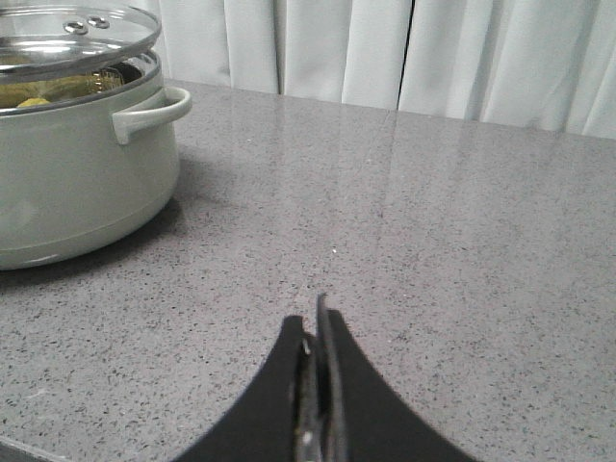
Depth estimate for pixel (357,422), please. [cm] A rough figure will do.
approx. 7 cm
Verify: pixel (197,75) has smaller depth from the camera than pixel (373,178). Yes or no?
no
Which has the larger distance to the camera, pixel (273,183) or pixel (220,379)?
pixel (273,183)
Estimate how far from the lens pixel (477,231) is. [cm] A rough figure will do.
approx. 46 cm
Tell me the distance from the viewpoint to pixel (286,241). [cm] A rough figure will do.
approx. 43 cm
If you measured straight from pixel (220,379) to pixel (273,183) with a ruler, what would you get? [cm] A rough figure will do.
approx. 27 cm
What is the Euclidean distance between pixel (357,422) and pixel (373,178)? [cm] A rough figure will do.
approx. 49 cm
